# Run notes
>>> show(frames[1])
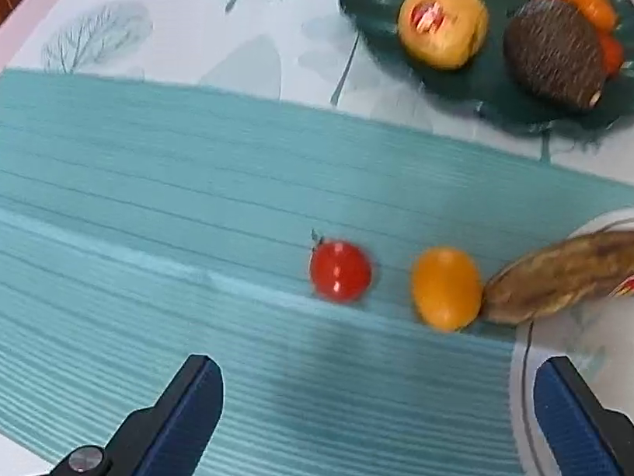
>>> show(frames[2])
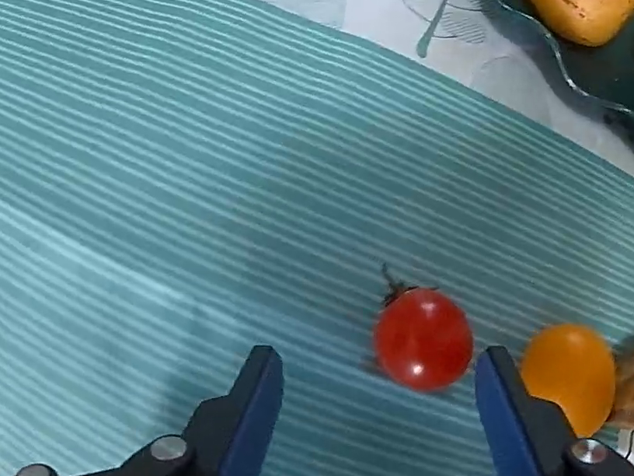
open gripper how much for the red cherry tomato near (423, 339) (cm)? 2.7 cm.
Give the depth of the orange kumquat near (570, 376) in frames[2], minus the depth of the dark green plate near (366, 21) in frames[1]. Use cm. -15.2 cm.
